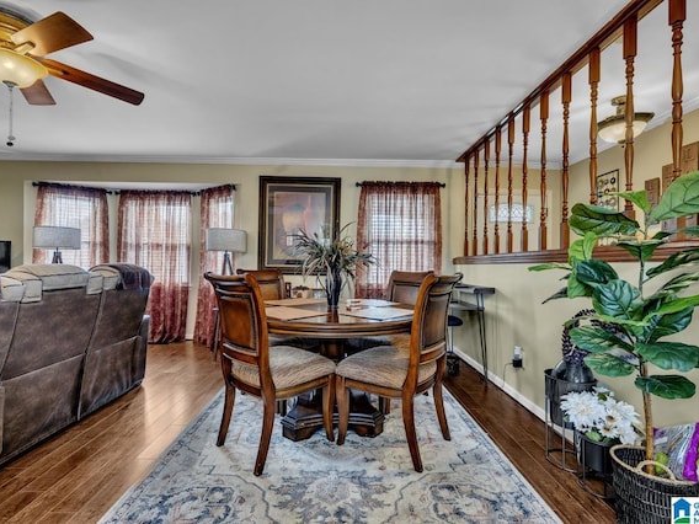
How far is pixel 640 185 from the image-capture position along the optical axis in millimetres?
3875

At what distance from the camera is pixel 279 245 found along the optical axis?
4846 mm

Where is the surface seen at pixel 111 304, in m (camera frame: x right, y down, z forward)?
(-1.65, 0.29, 2.54)

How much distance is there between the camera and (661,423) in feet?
5.75

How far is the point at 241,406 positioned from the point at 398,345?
1282 mm

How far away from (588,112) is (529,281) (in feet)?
5.86

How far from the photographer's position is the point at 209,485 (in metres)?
1.79

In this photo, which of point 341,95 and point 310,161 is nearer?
point 341,95

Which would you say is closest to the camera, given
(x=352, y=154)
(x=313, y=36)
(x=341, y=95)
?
(x=313, y=36)

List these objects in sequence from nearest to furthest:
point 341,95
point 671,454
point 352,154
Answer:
point 671,454
point 341,95
point 352,154

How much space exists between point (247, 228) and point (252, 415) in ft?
9.20

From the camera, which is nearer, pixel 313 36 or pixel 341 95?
pixel 313 36

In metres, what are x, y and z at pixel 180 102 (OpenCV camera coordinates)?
(-1.46, -1.38, 3.18)

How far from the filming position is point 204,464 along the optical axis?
197 cm

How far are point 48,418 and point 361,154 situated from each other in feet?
12.7

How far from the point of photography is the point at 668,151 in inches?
140

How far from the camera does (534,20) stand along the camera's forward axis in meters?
2.10

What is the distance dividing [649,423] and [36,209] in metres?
6.28

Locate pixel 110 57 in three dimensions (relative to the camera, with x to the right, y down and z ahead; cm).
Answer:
(-162, -139, 249)

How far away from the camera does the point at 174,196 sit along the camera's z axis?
5.18 m

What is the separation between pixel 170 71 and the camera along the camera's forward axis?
2.67 meters

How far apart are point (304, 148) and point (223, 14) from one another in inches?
93.5

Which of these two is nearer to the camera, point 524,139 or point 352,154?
point 524,139
